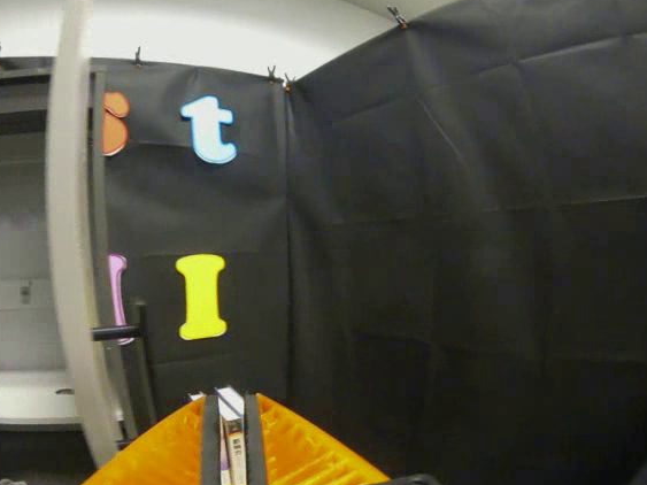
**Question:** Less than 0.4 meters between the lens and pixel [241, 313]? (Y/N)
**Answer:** N.

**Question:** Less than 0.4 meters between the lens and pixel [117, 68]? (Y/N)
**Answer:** N.

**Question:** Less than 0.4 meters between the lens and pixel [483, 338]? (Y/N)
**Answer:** N.

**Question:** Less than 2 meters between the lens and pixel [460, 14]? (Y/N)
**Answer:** Y.

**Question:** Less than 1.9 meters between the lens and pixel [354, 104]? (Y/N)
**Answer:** Y.

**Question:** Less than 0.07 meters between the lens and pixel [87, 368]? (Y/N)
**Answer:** N.

